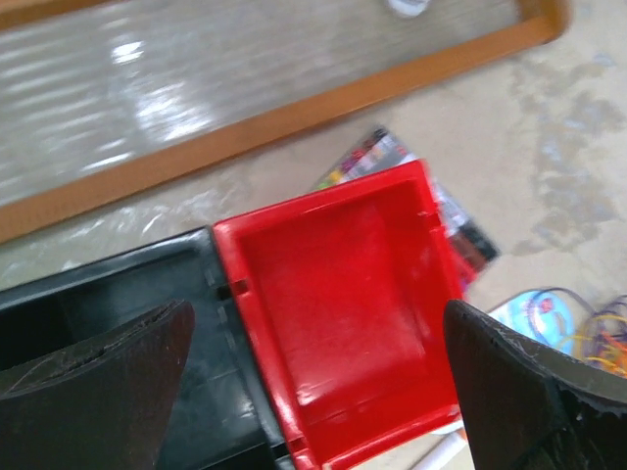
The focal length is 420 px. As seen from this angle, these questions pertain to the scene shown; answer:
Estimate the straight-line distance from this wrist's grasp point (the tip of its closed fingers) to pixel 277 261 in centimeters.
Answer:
15.1

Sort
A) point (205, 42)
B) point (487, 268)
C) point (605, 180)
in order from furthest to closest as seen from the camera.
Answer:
point (605, 180)
point (487, 268)
point (205, 42)

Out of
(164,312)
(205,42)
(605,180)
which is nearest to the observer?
(164,312)

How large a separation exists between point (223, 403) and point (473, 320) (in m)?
0.226

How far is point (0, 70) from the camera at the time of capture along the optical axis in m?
0.276

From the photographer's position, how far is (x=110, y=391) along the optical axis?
0.314 ft

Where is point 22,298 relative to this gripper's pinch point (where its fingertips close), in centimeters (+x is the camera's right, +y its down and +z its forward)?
(-13.6, 0.3, 5.4)

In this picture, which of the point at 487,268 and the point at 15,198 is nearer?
the point at 15,198

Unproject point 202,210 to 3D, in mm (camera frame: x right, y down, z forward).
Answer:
(-77, -17, 300)

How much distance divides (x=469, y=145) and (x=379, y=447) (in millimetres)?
239

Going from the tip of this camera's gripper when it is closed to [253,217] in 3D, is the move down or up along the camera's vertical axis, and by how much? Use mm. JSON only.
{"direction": "up", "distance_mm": 35}

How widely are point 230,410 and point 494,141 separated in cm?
29.3

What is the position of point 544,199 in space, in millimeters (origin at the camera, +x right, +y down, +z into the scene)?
(200, -31, 353)

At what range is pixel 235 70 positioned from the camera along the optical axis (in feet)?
0.991

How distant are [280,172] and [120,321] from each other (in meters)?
0.147

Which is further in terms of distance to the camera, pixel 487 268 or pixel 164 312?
pixel 487 268

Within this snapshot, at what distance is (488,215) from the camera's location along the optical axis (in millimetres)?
342

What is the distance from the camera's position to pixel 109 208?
0.948 feet

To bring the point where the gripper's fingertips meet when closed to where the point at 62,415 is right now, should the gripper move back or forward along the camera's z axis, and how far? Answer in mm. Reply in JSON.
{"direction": "back", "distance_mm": 68}

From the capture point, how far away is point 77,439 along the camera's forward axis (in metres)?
0.084

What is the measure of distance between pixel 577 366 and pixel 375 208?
0.744 ft

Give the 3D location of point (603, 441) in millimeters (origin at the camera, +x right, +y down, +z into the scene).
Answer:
(42, 30, 58)

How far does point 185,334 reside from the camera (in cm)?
14.3

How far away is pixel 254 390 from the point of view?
8.65 inches

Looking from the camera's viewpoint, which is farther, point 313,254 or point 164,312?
point 313,254

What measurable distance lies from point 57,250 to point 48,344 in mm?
64

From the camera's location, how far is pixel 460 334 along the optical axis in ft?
0.414
